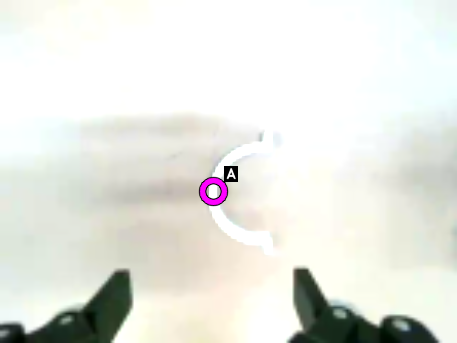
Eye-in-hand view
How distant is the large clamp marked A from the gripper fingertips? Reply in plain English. Around 0.281m to the large clamp marked A.
